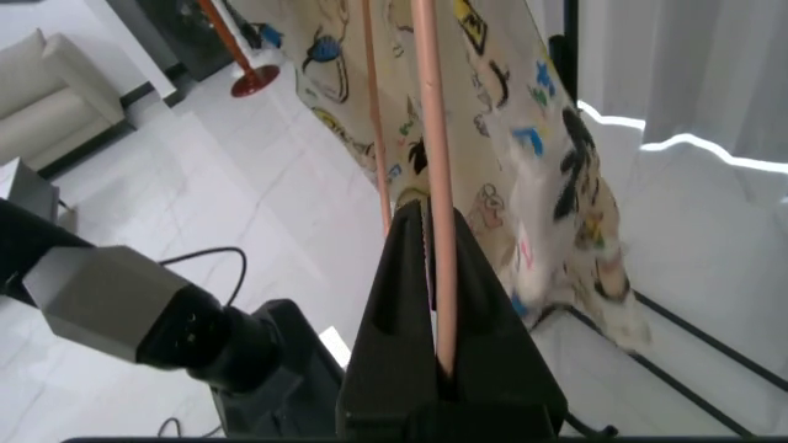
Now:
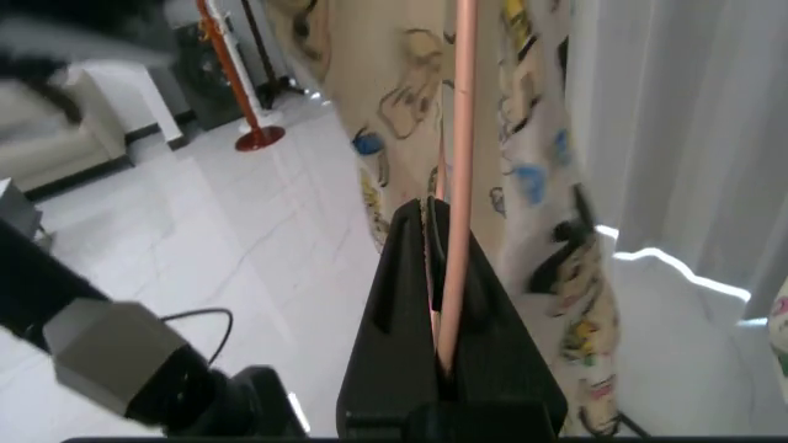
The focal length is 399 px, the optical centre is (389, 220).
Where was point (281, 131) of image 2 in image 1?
[275, 69]
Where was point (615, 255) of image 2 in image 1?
[642, 147]
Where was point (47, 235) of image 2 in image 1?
[69, 209]
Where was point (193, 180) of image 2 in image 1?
[197, 134]
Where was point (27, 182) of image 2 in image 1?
[38, 161]
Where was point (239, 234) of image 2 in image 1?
[251, 181]
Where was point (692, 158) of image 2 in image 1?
[730, 20]
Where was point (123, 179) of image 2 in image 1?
[129, 143]
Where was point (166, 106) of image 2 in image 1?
[154, 62]
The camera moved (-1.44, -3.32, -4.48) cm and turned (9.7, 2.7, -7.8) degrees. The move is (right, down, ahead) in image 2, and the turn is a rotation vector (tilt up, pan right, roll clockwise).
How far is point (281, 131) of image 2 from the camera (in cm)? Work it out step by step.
Match in image 1: (275, 69)
Lens distortion: small
With the camera's turn undone = (275, 69) rotated by (-9.7, -2.7, 7.8) degrees = (277, 126)
Disparity in y = 126 − 131 = -5 px, too small to triangulate
Estimated depth ≈ 306.8 cm
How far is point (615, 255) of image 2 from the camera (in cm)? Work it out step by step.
Match in image 1: (642, 147)
Lens distortion: small
With the camera's turn undone = (642, 147) rotated by (-9.7, -2.7, 7.8) degrees = (617, 249)
Disparity in y = 249 − 255 = -6 px, too small to triangulate
Estimated depth ≈ 144.9 cm
